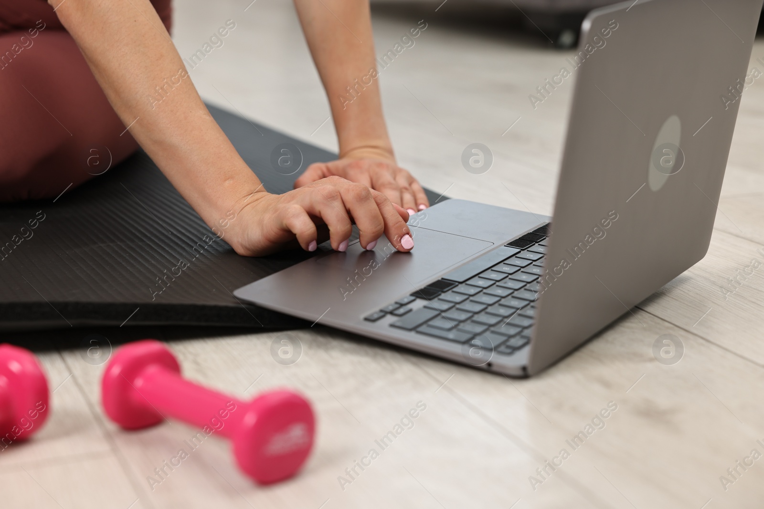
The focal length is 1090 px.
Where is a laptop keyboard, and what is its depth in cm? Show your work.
Location: (481, 298)
Endpoints: (366, 320), (542, 272)
Span in pixels = √((542 - 366)² + (320 - 272)²) = 182 px
Physical span ≈ 14.9 cm
Distance = focal length · physical span / span in pixels = 1090 · 14.9 / 182 = 89.2 cm
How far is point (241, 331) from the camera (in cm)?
92.1
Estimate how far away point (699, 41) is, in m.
0.857
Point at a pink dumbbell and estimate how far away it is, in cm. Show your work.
Location: (193, 404)
Endpoints: (105, 371), (309, 450)
Span in pixels = √((309 - 105)² + (450 - 371)²) = 219 px
Physical span ≈ 14.6 cm
Distance = focal length · physical span / span in pixels = 1090 · 14.6 / 219 = 72.7 cm
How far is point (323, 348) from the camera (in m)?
0.896
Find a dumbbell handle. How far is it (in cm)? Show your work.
Location: (186, 400)
Endpoints: (135, 379), (239, 421)
Span in pixels = √((239 - 135)² + (421 - 379)²) = 112 px
Physical span ≈ 7.7 cm
Distance = focal length · physical span / span in pixels = 1090 · 7.7 / 112 = 74.9 cm
